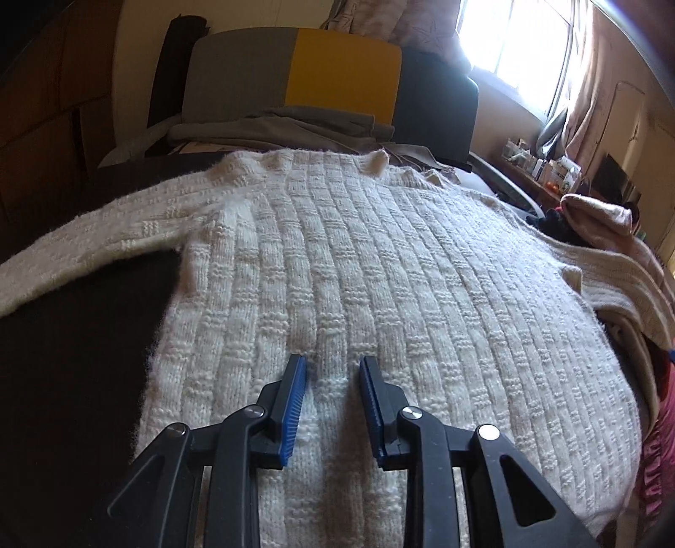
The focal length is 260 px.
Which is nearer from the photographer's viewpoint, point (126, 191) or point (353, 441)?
point (353, 441)

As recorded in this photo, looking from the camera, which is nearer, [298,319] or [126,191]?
[298,319]

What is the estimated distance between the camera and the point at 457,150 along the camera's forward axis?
0.835 metres

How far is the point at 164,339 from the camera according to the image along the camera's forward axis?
119 millimetres

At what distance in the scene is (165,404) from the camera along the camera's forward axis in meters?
0.094

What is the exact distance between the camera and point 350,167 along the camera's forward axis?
0.969ft

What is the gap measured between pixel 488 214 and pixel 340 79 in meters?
0.716

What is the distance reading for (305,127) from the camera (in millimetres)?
625

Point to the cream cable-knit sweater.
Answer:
[359, 295]

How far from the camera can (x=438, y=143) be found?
2.673ft

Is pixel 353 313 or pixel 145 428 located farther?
pixel 353 313

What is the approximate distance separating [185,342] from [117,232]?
5.34 inches

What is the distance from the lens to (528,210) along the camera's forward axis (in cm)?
62.9

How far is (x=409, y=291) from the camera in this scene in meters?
0.166

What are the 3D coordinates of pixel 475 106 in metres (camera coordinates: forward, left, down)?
(0.733, -0.584, -0.764)

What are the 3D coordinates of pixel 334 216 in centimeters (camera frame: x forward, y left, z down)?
(21.5, -0.2, -6.5)

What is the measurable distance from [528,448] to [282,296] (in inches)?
6.74

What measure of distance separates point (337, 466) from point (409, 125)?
0.995m
